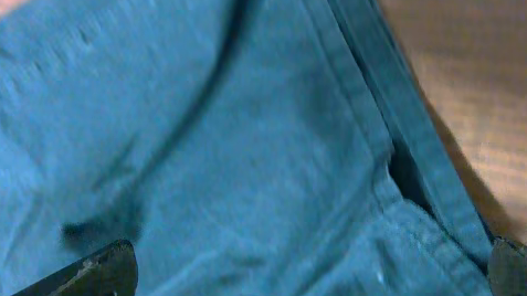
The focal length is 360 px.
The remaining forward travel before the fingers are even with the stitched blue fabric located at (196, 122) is 10.8 centimeters.
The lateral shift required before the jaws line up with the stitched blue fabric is 6.2 centimeters to the left.
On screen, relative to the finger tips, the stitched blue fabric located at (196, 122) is higher.
